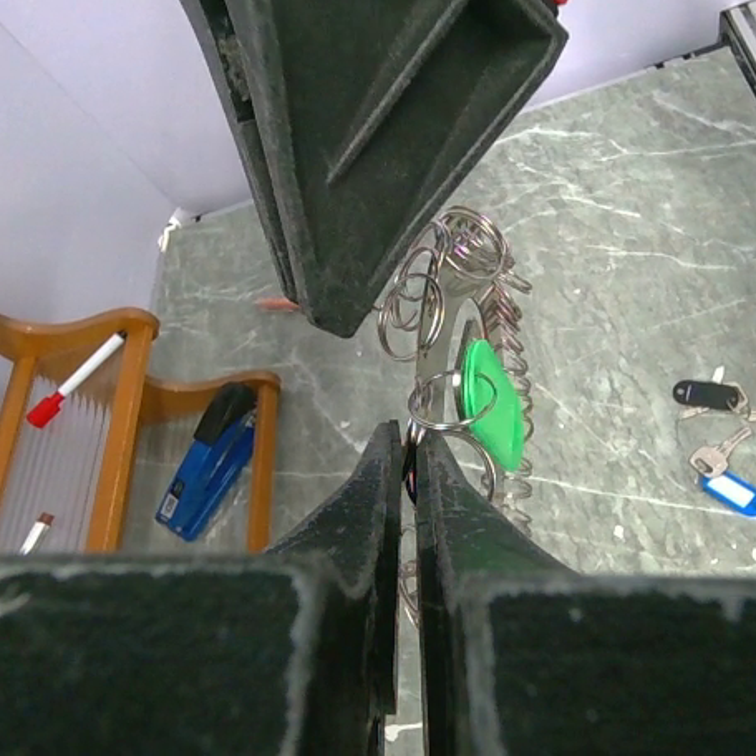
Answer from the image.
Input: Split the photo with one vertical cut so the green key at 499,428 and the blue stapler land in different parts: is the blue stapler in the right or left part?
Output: left
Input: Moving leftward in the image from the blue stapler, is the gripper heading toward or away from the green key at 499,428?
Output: away from
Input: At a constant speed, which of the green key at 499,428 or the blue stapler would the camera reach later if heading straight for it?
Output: the blue stapler
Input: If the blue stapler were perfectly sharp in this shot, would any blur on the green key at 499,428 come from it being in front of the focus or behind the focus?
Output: in front of the focus
